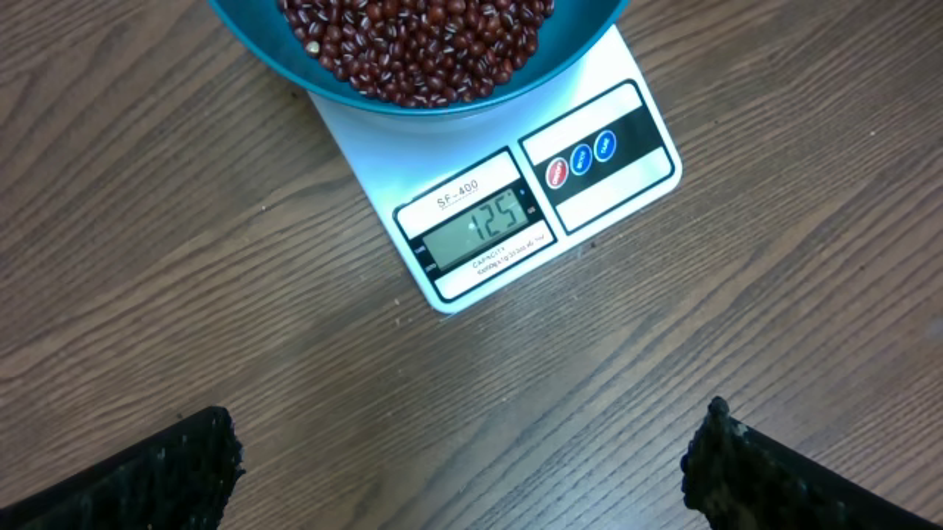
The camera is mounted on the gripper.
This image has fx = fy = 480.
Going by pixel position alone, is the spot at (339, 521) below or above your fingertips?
below

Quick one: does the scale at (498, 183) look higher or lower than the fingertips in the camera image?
higher

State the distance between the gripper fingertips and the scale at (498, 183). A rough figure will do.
about 17cm

